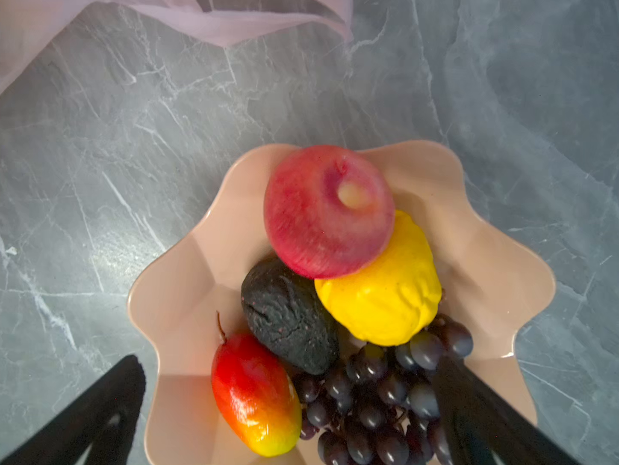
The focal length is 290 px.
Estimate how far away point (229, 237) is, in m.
0.183
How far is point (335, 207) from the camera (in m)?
0.122
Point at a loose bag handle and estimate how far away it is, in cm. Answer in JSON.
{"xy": [247, 19], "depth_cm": 20.0}
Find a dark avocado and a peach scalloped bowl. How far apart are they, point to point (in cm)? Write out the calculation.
Dark avocado: pixel (287, 317), depth ≈ 17.4 cm
Peach scalloped bowl: pixel (185, 295), depth ≈ 17.9 cm
Offset in the image plane ≈ 6.5 cm
Depth offset = 17.9 - 17.4 = 0.5 cm
Distance = √(offset in the image plane² + depth offset²) = √(6.5² + 0.5²) = 6.5 cm
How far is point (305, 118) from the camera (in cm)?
21.2
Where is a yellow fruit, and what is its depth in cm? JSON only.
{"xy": [380, 285], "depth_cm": 14.5}
